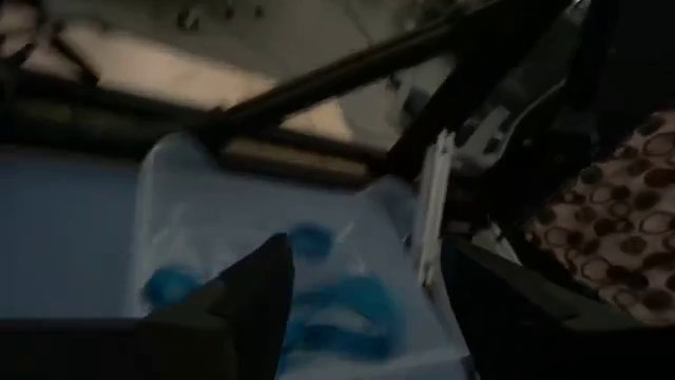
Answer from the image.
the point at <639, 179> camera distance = 153.6 centimeters
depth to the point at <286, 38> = 257.3 centimeters
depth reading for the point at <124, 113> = 26.5 centimeters
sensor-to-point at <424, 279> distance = 32.7 centimeters
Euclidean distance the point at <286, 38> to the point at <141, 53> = 245.1 centimeters
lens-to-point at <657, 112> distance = 146.9 centimeters
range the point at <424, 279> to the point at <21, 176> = 31.9 centimeters
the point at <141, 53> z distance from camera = 35.4 centimeters
